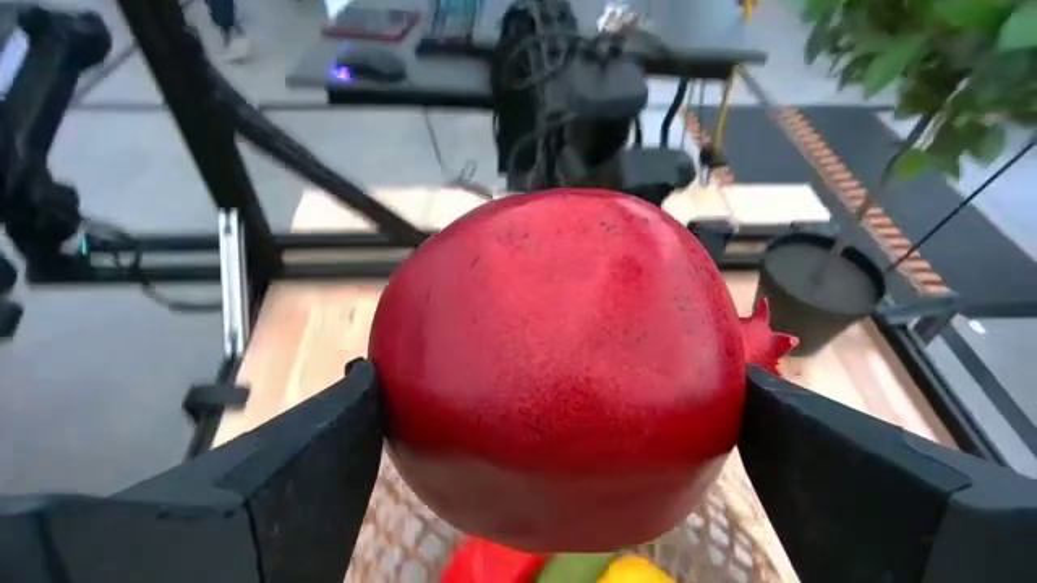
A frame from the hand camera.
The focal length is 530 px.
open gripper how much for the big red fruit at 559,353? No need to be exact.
7 centimeters
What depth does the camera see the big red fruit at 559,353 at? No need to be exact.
9 centimeters
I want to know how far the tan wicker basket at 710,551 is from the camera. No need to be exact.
40 centimeters
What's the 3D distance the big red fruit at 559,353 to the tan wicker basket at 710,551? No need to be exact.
40 centimeters
